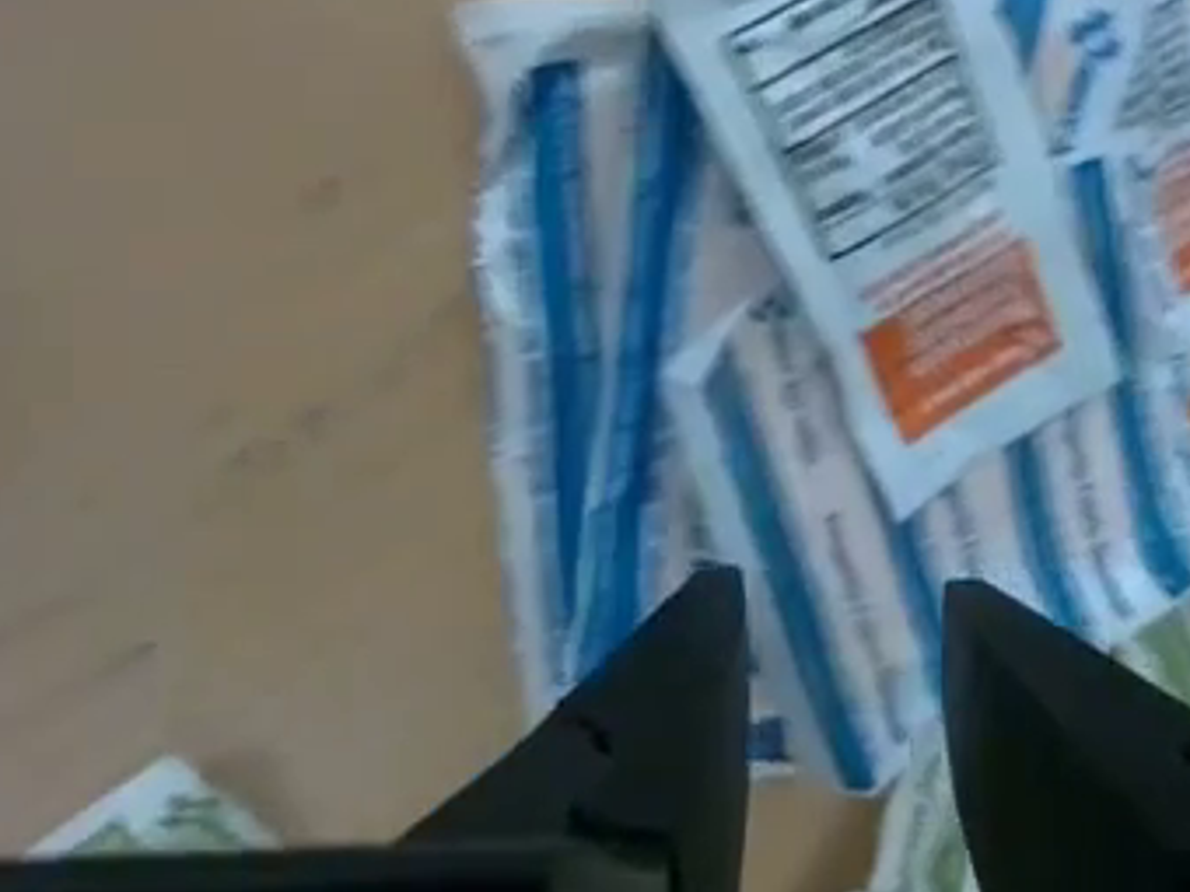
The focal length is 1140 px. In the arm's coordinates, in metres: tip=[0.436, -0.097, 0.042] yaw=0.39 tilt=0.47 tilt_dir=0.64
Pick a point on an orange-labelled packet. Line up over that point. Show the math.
Orange-labelled packet: at (887, 120)
Spot straight below the gripper: (782, 569)
Offset right in the image ≈ 0.011 m
Offset up in the image ≈ 0.047 m
Image right, in the arm's axes = (cos(yaw), sin(yaw)) = (cos(0.39), sin(0.39)) = (0.925, 0.380)
Image up, in the arm's axes = (-sin(yaw), cos(yaw)) = (-0.380, 0.925)
Move = offset right × image right + offset up × image up = 0.011 × (0.925, 0.380) + 0.047 × (-0.380, 0.925) = (-0.008, 0.048) m
New position = tip + move = (0.436, -0.097) + (-0.008, 0.048) = (0.428, -0.049) m
Length of the move = √((-0.008)² + 0.048²) = 0.049 m
Lined up before the move (within 0.02 m)? 0.049 ≥ 0.02, so no
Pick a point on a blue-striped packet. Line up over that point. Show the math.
Blue-striped packet: at (575, 313)
Spot straight below the gripper: (782, 569)
Offset right in the image ≈ -0.021 m
Offset up in the image ≈ 0.029 m
Image right, in the arm's axes = (cos(yaw), sin(yaw)) = (cos(0.39), sin(0.39)) = (0.925, 0.380)
Image up, in the arm's axes = (-sin(yaw), cos(yaw)) = (-0.380, 0.925)
Move = offset right × image right + offset up × image up = -0.021 × (0.925, 0.380) + 0.029 × (-0.380, 0.925) = (-0.030, 0.019) m
New position = tip + move = (0.436, -0.097) + (-0.030, 0.019) = (0.406, -0.078) m
Length of the move = √((-0.030)² + 0.019²) = 0.036 m
Lined up before the move (within 0.02 m)? 0.036 ≥ 0.02, so no
